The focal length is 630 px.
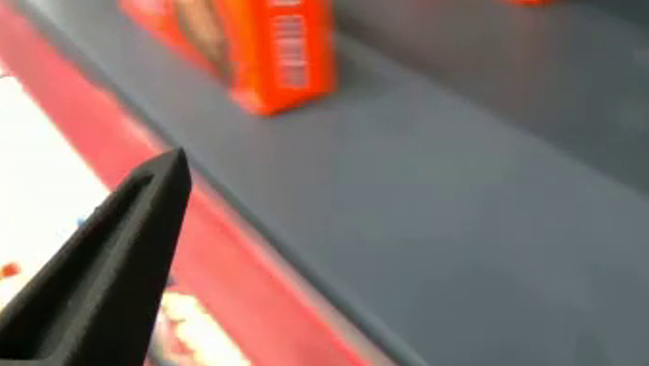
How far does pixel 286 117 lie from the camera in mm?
322

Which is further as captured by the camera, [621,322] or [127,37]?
[127,37]

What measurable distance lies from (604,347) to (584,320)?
1.2 centimetres

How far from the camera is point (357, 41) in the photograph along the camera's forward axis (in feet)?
1.260

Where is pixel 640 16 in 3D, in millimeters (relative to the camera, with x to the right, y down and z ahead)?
(204, -108, 387)

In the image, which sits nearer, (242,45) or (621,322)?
(621,322)

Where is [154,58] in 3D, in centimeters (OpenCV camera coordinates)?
(-9.5, -7.1, 36.9)

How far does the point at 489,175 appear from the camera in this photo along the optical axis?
28.3cm

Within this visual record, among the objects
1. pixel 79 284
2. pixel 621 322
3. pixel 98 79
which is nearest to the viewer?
pixel 79 284

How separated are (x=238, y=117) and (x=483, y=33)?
6.61 inches

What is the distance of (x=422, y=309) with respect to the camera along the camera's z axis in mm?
230

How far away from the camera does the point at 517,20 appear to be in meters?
0.399

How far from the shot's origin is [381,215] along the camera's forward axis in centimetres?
26.7

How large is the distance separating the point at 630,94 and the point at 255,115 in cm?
20.2

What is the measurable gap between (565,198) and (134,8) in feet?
0.931

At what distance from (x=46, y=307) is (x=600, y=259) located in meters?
0.214

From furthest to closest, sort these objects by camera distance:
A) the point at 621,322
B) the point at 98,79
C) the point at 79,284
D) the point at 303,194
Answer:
the point at 98,79, the point at 303,194, the point at 621,322, the point at 79,284

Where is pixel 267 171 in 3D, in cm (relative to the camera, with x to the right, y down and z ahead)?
(-2.5, -0.5, 29.2)

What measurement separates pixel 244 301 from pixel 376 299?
69 millimetres

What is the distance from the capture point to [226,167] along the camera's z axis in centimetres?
29.4

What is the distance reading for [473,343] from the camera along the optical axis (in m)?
0.217

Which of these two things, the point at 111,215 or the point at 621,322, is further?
the point at 621,322

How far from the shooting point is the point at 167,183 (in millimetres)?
113
